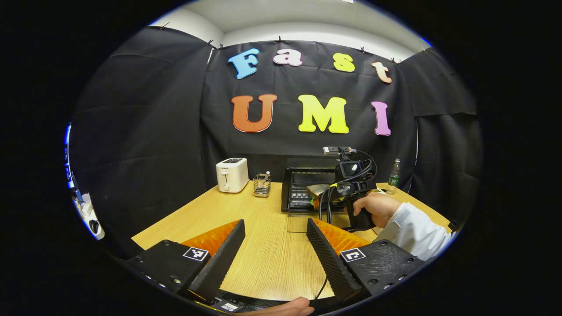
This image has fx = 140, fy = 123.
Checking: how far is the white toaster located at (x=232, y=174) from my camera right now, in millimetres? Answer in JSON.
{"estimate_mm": 644}

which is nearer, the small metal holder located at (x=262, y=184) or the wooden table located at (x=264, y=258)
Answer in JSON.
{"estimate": "wooden table"}

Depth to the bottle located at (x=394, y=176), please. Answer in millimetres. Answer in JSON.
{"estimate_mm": 544}

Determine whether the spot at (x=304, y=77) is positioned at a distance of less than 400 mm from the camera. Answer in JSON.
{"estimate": false}

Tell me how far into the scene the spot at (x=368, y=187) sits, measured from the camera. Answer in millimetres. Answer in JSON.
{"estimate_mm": 275}

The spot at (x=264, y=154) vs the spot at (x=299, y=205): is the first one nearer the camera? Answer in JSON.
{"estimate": false}

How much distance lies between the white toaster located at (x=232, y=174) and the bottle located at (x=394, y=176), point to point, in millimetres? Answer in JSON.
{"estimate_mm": 841}

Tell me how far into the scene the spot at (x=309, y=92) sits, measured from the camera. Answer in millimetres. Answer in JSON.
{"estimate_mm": 864}

